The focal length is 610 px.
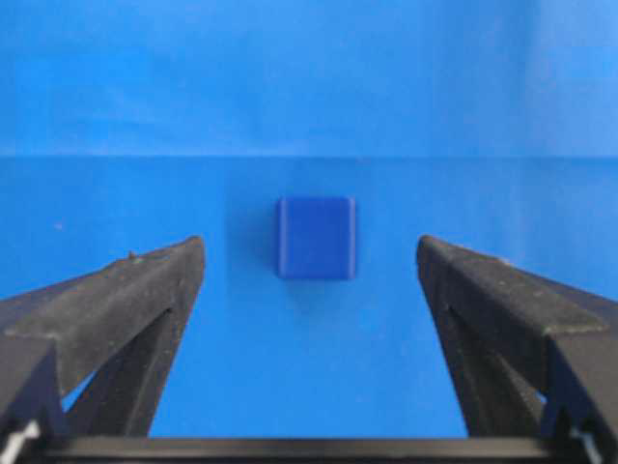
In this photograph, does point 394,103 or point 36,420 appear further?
point 394,103

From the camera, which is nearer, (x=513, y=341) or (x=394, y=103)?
(x=513, y=341)

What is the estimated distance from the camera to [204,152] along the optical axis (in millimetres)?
344

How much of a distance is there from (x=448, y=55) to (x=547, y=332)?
11.03 inches

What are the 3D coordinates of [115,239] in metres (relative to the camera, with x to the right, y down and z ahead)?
(-0.102, 0.006, 0.342)

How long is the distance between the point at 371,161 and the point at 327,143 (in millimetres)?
26

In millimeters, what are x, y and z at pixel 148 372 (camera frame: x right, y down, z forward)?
(-33, 31, 133)

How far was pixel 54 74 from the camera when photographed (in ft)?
1.12

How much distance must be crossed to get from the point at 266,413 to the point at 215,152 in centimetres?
14.8

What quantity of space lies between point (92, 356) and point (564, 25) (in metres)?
0.33

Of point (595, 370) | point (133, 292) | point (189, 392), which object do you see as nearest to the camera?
point (595, 370)

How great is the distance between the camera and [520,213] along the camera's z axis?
346 millimetres

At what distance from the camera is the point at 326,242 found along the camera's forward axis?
0.993ft

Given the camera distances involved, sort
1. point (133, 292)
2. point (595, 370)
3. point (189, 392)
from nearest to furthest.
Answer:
point (595, 370) < point (133, 292) < point (189, 392)

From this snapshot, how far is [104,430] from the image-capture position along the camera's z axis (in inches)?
4.83

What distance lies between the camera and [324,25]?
0.34m

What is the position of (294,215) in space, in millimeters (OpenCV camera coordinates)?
(-2, -6, 303)

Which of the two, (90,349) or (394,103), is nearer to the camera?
(90,349)

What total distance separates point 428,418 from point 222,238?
153mm

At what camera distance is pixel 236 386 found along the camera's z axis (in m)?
0.34

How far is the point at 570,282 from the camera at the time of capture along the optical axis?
0.35 meters

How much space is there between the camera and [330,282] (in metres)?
0.34

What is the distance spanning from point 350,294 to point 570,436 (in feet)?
0.85
